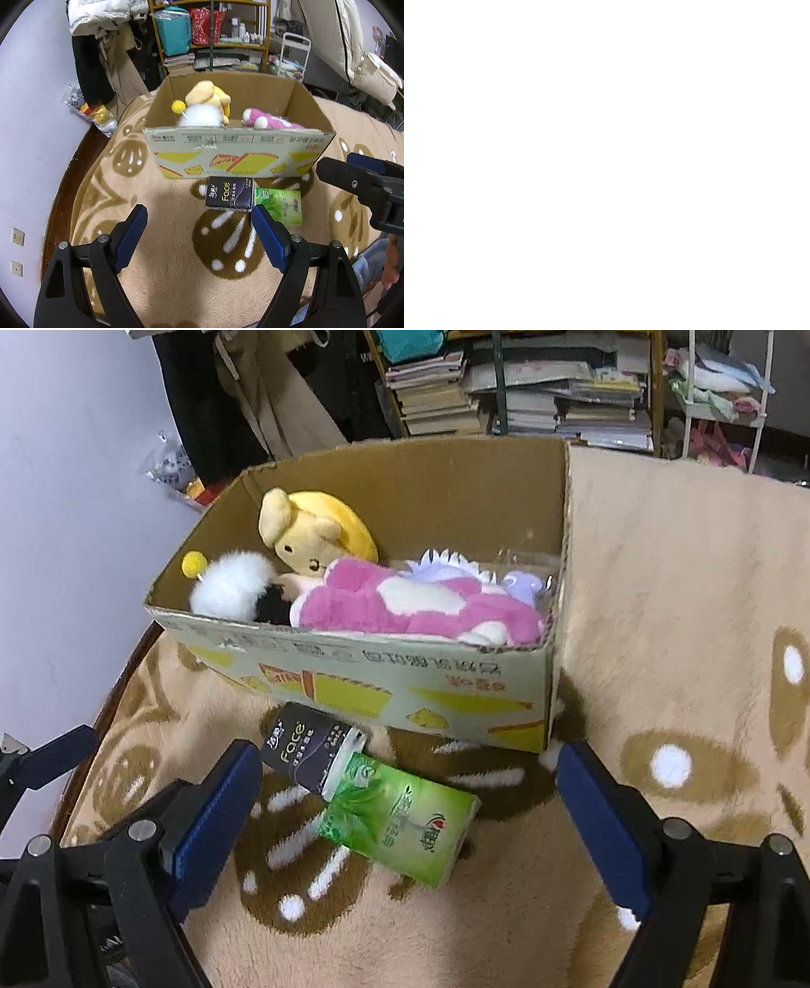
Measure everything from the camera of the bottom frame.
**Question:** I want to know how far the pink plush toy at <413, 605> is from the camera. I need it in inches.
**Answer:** Estimated at 7.3 in.

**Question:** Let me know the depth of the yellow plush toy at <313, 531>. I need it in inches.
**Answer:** The camera is 9.5 in from the yellow plush toy at <313, 531>.

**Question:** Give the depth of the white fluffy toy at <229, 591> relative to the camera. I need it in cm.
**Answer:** Somewhere near 20.7 cm.

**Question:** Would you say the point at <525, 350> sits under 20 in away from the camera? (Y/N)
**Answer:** N

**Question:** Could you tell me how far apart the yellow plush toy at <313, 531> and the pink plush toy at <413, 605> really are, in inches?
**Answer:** My estimate is 3.9 in.

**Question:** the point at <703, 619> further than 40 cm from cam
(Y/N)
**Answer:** N

